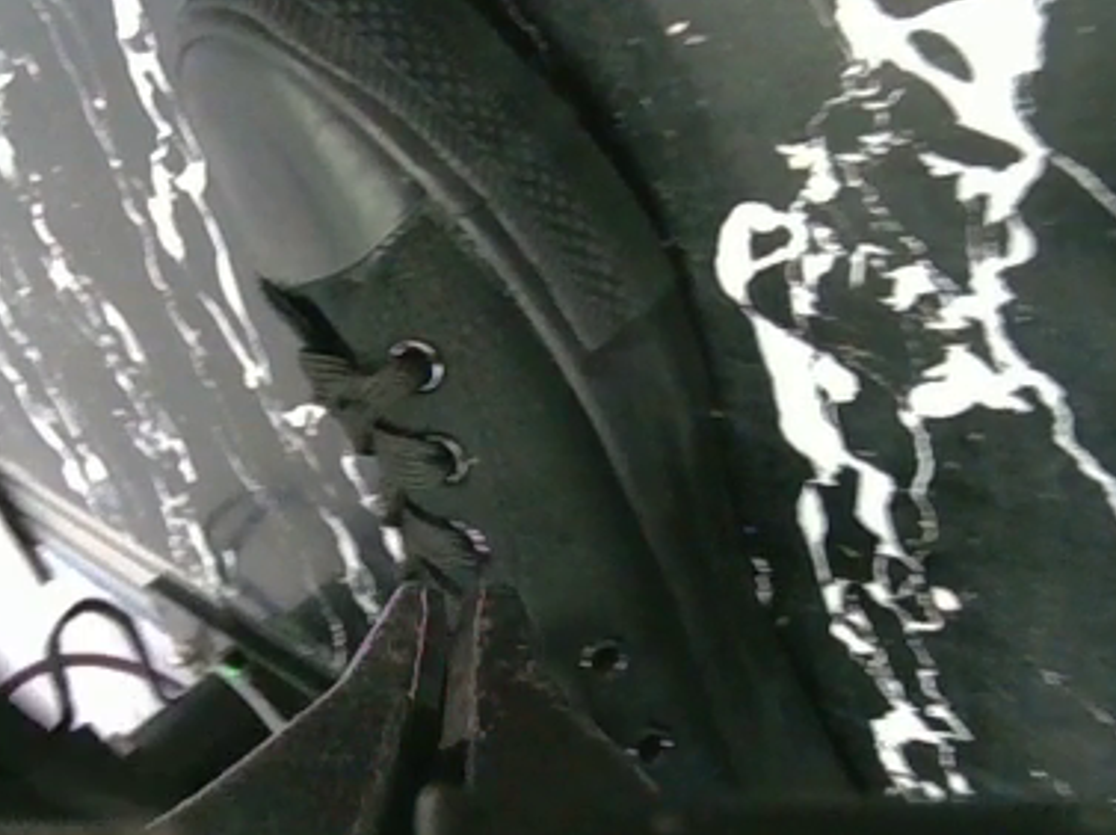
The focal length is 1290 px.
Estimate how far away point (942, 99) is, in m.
0.163
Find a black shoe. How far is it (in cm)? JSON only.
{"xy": [430, 211], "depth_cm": 19.8}
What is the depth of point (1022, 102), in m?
0.155
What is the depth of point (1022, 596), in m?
0.202
